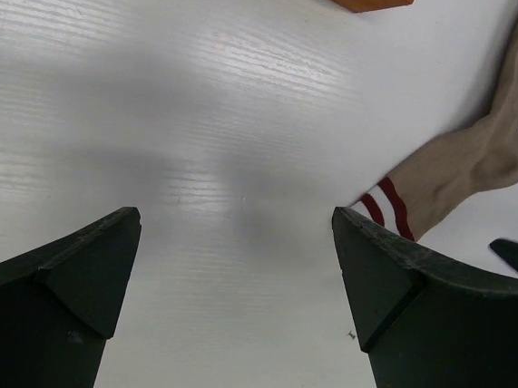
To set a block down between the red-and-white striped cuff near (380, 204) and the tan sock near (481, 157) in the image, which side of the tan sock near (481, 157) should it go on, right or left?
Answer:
left
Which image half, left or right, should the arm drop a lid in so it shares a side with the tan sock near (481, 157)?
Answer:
right
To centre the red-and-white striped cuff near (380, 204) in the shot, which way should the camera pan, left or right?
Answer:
right
